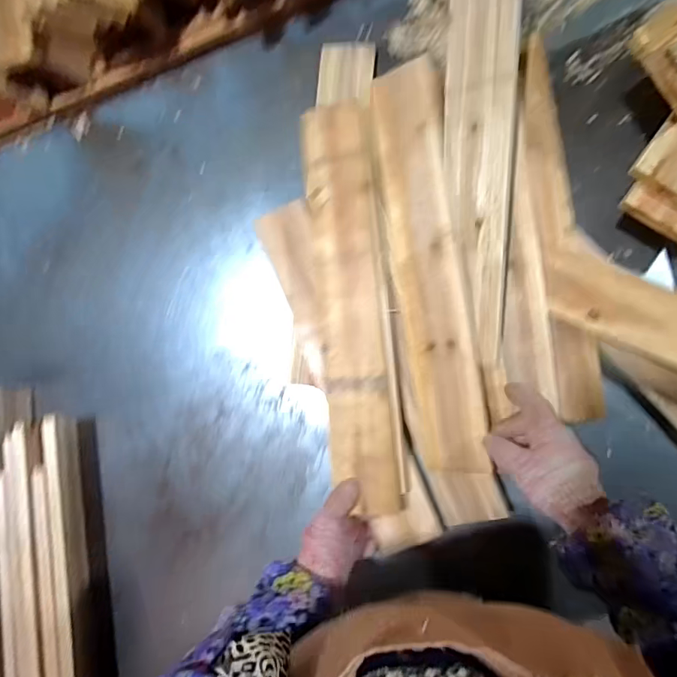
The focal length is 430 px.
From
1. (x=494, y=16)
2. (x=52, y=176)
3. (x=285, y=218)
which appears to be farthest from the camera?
(x=52, y=176)

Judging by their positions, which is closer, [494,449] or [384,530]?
[494,449]

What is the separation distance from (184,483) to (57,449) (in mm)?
172

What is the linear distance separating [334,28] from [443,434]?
600mm

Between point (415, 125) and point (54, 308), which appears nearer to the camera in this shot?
point (415, 125)

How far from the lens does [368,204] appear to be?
1.763 ft

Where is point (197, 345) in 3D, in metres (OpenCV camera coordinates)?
(-0.211, 0.011, 0.638)

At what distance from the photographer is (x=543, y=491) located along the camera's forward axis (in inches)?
16.60

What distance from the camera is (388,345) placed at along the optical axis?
539 millimetres

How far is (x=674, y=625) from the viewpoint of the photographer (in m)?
0.339

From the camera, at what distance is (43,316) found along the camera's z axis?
2.210 feet

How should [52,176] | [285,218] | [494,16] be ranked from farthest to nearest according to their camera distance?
[52,176]
[285,218]
[494,16]

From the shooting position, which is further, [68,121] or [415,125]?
[68,121]

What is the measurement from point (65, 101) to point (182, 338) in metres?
0.413

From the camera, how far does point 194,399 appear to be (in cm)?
63.1

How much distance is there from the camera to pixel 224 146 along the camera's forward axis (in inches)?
25.61

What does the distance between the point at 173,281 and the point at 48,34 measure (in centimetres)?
38.2

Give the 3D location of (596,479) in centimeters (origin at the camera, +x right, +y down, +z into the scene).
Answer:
(25.8, 14.2, 42.8)

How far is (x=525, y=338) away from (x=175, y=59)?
0.658m

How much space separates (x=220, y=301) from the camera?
64.1cm

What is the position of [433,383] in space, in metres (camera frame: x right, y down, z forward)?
(0.116, 0.055, 0.523)

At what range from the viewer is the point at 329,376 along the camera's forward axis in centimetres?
53.4

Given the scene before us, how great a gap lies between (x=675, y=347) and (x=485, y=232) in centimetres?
24.8
